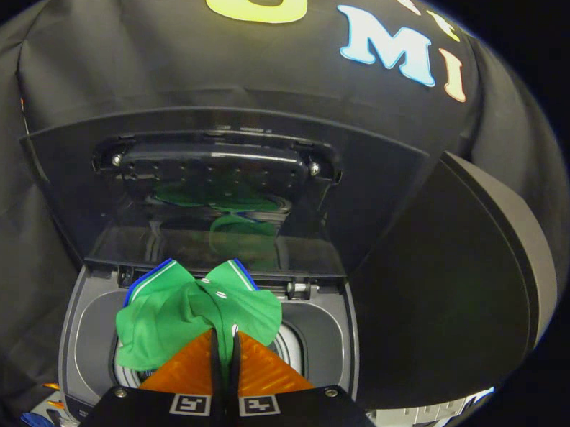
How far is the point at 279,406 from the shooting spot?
0.174 ft

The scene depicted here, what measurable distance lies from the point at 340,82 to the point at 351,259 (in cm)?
61.5

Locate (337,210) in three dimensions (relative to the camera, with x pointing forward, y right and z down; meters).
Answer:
(0.230, 0.053, -0.004)

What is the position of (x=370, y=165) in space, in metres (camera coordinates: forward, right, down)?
(0.198, 0.078, -0.049)

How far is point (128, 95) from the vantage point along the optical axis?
0.428m

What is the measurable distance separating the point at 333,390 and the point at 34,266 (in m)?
0.721

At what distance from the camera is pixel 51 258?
400mm

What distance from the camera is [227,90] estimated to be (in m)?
0.546

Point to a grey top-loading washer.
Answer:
[90,341]

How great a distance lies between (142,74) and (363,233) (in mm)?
628

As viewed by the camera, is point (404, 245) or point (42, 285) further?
point (42, 285)

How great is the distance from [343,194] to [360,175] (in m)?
0.027

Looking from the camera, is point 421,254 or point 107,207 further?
point 421,254

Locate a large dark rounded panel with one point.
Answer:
(457,291)

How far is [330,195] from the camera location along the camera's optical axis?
0.710 feet

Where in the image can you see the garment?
[169,320]

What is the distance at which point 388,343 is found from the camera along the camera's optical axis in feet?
0.865

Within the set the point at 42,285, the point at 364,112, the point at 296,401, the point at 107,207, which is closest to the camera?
the point at 296,401

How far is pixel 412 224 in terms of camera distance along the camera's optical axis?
296 millimetres

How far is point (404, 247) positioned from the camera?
0.981 ft
